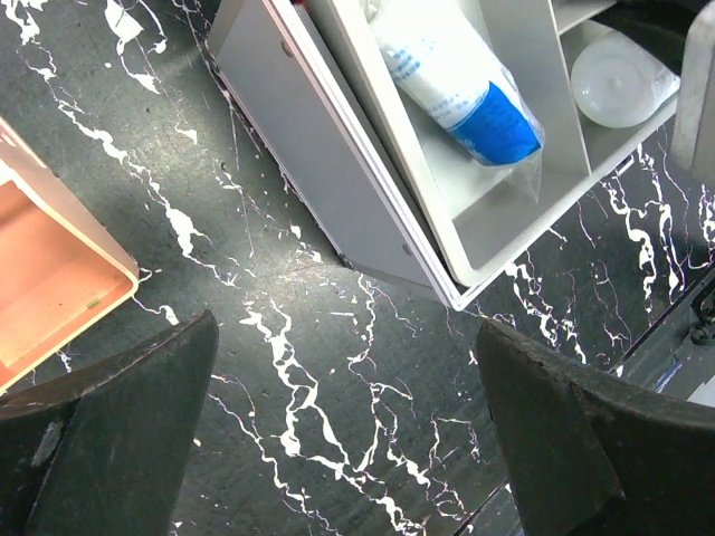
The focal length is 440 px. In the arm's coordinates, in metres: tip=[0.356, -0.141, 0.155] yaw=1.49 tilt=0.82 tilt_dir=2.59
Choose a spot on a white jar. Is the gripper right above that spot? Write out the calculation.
White jar: pixel (621, 84)
Where the gripper would land: (250, 269)
Gap right in the image: about 0.155 m
Gap up in the image: about 0.100 m
Image right, in the arm's axes = (cos(yaw), sin(yaw)) = (cos(1.49), sin(1.49)) = (0.081, 0.997)
Image up, in the arm's axes = (-sin(yaw), cos(yaw)) = (-0.997, 0.081)
Move = gap right * image right + gap up * image up = 0.155 * (0.081, 0.997) + 0.100 * (-0.997, 0.081) = (-0.087, 0.163) m
New position = tip + move = (0.356, -0.141) + (-0.087, 0.163) = (0.269, 0.022) m
Length of the move = sqrt((-0.087)^2 + 0.163^2) = 0.185 m
Lined up (within 0.02 m)? 0.185 >= 0.02, so no
